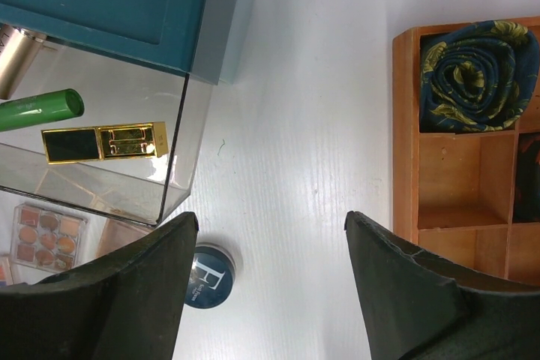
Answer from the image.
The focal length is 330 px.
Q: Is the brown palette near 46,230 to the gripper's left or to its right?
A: Left
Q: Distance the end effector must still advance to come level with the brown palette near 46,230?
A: 9.2 cm
